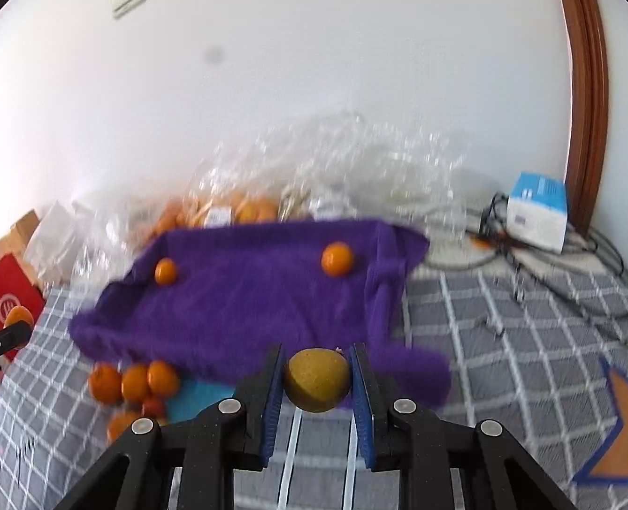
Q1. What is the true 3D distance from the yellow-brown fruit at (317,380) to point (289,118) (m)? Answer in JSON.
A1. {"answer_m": 0.432}

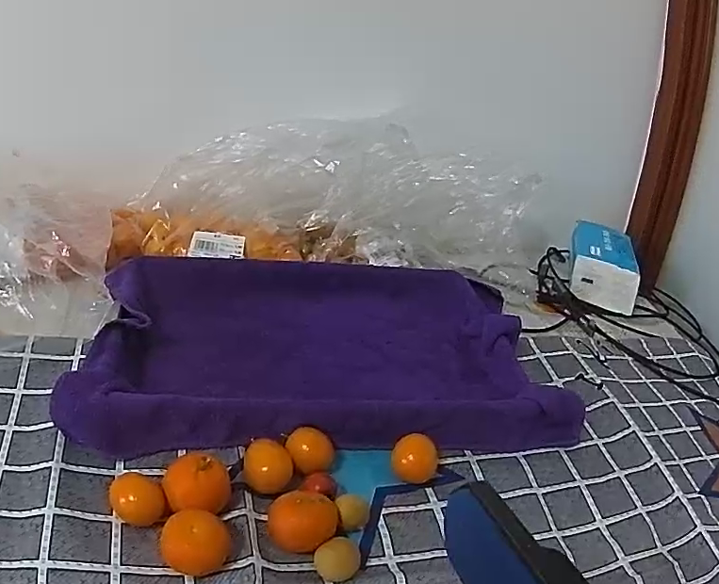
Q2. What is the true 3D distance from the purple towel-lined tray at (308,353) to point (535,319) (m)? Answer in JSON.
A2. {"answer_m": 0.272}

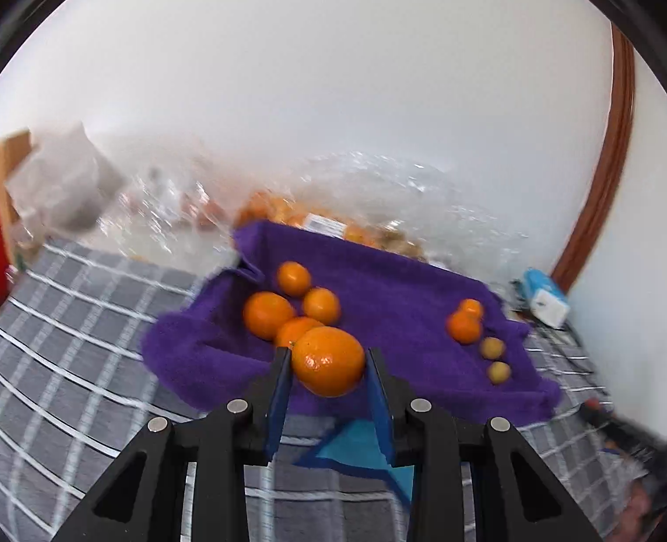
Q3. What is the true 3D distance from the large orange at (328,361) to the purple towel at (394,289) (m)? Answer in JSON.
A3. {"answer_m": 0.243}

